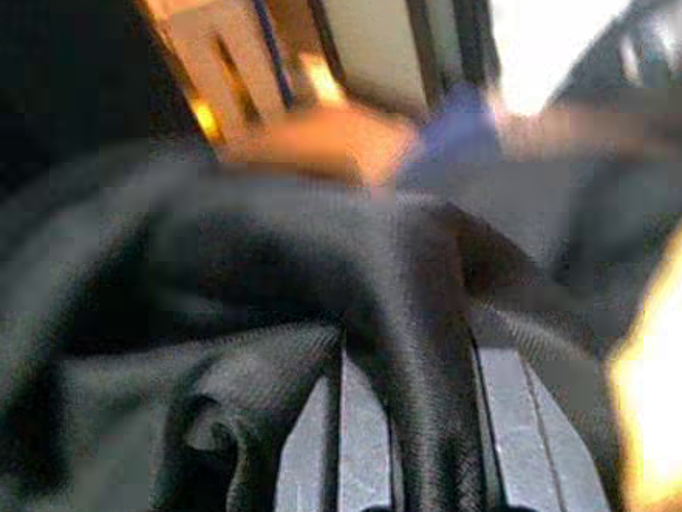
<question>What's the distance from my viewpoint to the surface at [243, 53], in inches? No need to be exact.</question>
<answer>48 in, roughly.</answer>
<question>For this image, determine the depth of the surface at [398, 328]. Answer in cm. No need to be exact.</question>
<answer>8 cm or so.</answer>
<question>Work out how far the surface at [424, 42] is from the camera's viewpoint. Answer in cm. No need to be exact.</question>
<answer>Estimated at 101 cm.</answer>
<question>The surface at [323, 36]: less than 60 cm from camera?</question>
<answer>No</answer>
